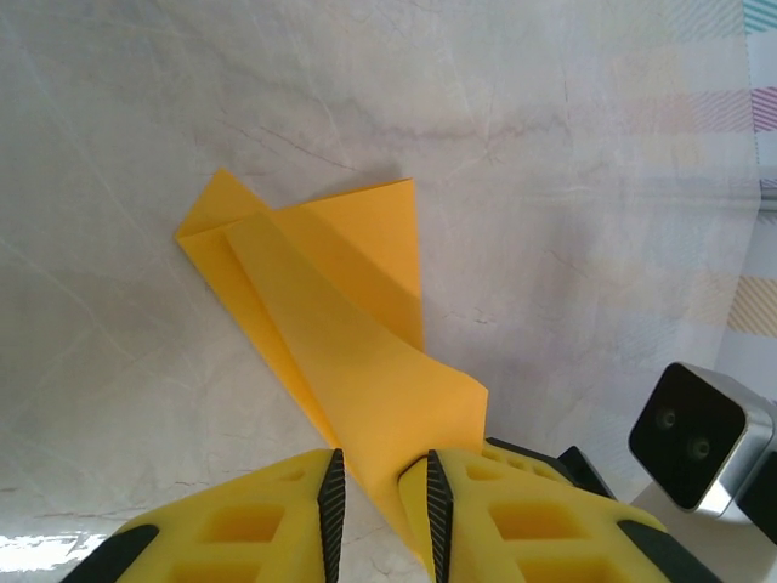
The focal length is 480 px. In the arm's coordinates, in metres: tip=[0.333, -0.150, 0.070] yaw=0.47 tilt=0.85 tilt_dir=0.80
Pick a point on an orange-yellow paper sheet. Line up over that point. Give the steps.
Orange-yellow paper sheet: pixel (317, 278)
Where the gripper would land: (244, 398)
Error right in the picture ≈ 0.015 m
Error up in the picture ≈ 0.032 m
Picture right, in the arm's axes = (cos(yaw), sin(yaw)) = (cos(0.47), sin(0.47)) = (0.892, 0.453)
Picture up, in the arm's axes = (-sin(yaw), cos(yaw)) = (-0.453, 0.892)
Move = error right × picture right + error up × picture up = 0.015 × (0.892, 0.453) + 0.032 × (-0.453, 0.892) = (-0.001, 0.035) m
Goal = tip + move = (0.333, -0.150) + (-0.001, 0.035) = (0.332, -0.115) m
Distance to move = √((-0.001)² + 0.035²) = 0.035 m
Lined up before the move (within 0.02 m)? 0.035 ≥ 0.02, so no
